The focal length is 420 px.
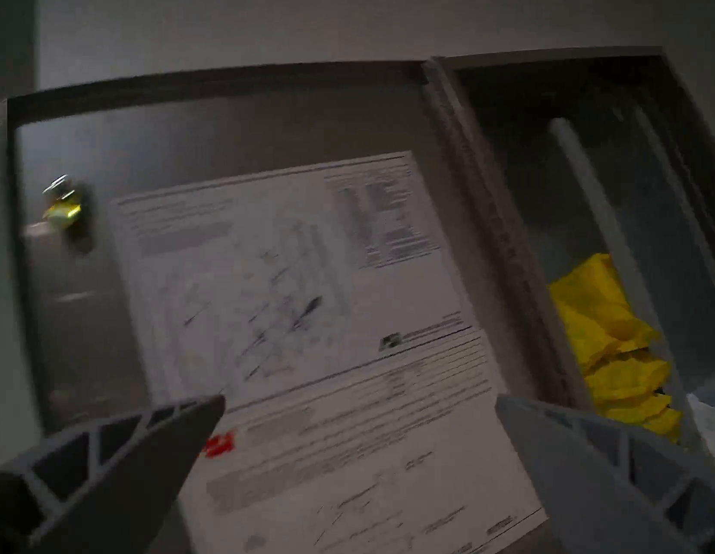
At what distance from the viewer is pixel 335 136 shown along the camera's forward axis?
0.295 metres

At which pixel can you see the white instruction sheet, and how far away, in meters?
(321, 373), 0.243 meters

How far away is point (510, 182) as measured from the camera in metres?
0.442

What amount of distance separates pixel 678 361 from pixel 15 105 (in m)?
0.630

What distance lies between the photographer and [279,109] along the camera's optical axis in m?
0.287

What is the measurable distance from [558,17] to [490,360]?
44.3 cm

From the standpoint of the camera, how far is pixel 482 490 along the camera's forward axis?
251 millimetres

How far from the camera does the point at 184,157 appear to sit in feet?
0.834

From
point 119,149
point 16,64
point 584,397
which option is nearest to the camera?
point 119,149

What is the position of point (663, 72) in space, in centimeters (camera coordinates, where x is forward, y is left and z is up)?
(39.1, -32.1, 21.6)

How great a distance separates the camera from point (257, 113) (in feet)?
0.918

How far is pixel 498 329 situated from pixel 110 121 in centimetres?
28.9

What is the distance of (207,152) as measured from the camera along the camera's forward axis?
26.0cm

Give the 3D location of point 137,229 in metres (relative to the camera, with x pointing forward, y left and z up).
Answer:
(0.232, 0.125, 0.027)

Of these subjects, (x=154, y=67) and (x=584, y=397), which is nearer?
(x=584, y=397)

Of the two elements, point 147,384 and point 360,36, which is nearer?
point 147,384

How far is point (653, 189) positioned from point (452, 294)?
0.923 feet

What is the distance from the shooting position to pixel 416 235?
29.2 cm
